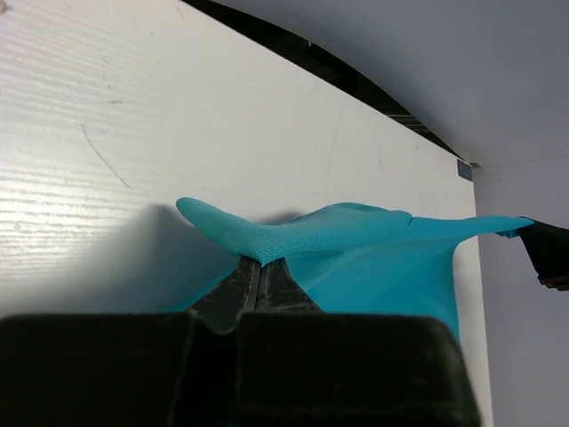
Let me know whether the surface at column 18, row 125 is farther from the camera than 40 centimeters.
no

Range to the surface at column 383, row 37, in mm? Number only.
361

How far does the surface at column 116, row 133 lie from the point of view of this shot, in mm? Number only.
194

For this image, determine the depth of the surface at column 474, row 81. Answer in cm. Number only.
44.4

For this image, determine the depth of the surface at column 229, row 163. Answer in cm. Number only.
25.2

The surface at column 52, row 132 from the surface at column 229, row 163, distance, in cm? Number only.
11.2

